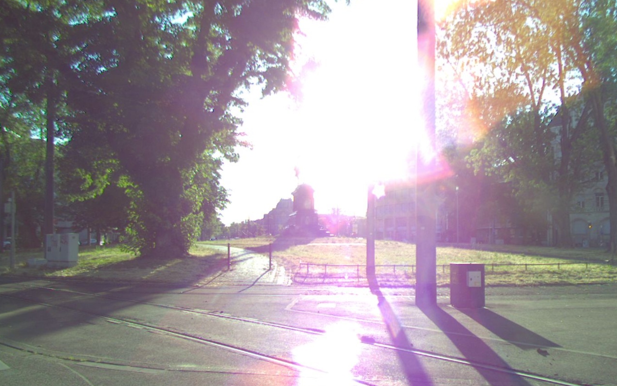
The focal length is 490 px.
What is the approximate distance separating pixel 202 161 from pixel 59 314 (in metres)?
11.5

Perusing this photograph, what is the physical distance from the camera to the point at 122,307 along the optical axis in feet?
34.9

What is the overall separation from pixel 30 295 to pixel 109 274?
13.9 ft

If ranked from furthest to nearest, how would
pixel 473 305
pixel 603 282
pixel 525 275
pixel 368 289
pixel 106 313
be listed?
pixel 525 275
pixel 603 282
pixel 368 289
pixel 106 313
pixel 473 305

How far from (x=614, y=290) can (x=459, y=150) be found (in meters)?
45.0

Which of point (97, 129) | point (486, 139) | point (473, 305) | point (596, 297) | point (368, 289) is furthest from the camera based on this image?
point (486, 139)

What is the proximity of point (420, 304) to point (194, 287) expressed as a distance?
7924 mm

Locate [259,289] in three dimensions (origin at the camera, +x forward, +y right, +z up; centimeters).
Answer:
(1426, -142, -278)

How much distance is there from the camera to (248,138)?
70.3 feet

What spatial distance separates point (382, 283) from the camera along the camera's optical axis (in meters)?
14.9

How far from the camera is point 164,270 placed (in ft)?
57.5

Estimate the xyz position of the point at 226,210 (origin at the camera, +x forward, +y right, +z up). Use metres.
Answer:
(70.39, -11.60, -2.52)

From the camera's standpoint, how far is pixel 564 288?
46.7ft

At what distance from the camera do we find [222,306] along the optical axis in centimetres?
1040

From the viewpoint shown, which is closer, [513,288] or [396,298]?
[396,298]

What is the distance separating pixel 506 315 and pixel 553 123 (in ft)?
91.1

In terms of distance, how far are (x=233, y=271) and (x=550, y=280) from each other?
1117 cm

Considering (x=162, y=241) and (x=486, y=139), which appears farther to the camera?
(x=486, y=139)

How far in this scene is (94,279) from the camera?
16.8 m

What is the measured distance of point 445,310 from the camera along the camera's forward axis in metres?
9.36

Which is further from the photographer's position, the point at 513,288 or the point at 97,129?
the point at 97,129

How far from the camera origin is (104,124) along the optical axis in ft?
66.2

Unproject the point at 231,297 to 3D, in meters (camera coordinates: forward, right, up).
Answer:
(12.55, -1.98, -2.62)
